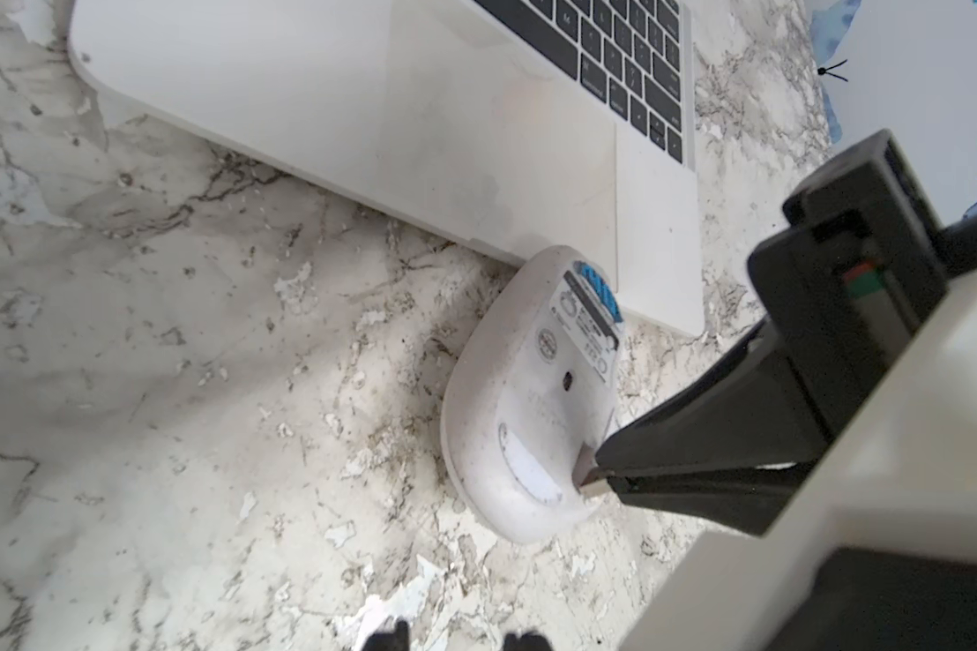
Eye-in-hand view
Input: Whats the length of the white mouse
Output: about 9.7 cm
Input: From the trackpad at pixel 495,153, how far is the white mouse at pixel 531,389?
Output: about 9.4 cm
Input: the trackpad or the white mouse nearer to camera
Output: the white mouse
